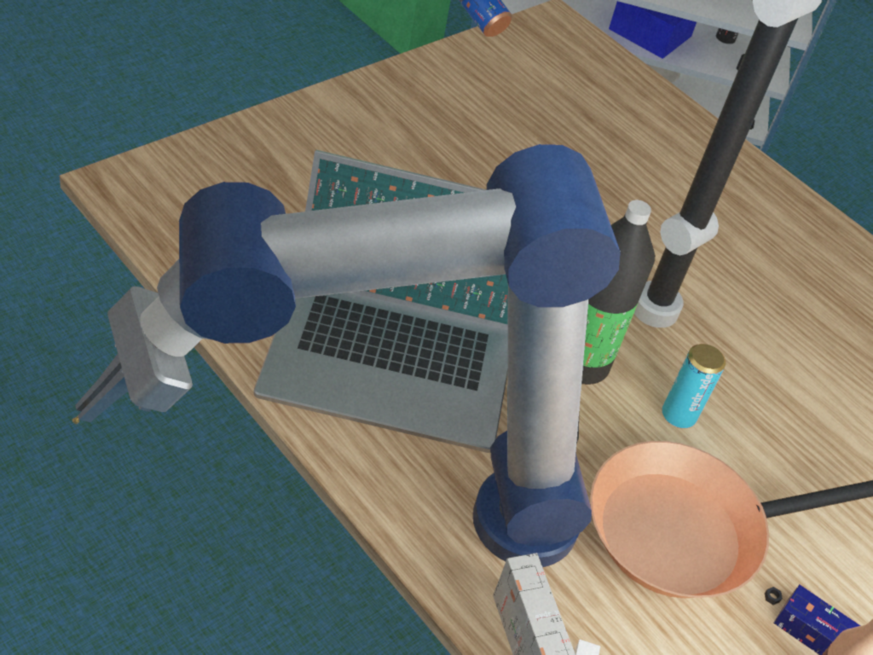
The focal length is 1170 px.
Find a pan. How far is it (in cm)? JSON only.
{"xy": [690, 518], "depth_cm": 157.9}
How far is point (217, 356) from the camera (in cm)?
164.6
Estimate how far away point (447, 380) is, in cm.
166.4
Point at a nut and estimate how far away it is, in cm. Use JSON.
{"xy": [775, 593], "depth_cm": 152.0}
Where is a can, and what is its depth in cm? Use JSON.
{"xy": [693, 385], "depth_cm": 161.5}
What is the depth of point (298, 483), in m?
2.41
